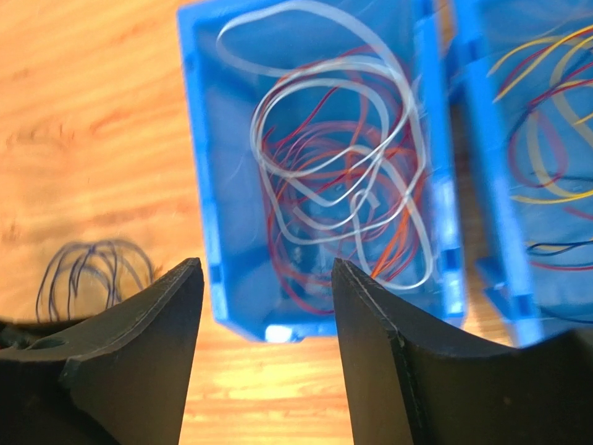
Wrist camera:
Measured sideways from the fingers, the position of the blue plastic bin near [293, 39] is 1.8 cm right.
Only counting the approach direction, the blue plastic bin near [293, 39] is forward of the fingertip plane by 19.1 cm.
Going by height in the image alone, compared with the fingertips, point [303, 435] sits lower.
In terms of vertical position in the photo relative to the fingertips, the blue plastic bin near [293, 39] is further up.
